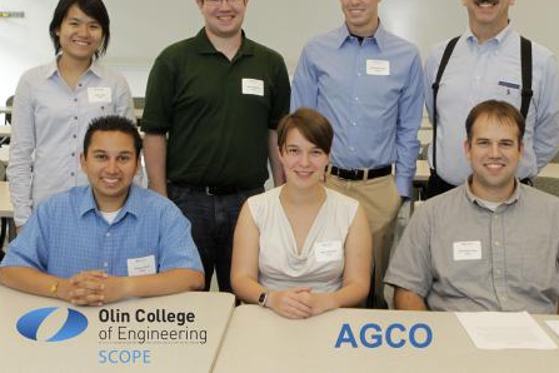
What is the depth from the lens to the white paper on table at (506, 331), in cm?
171.5
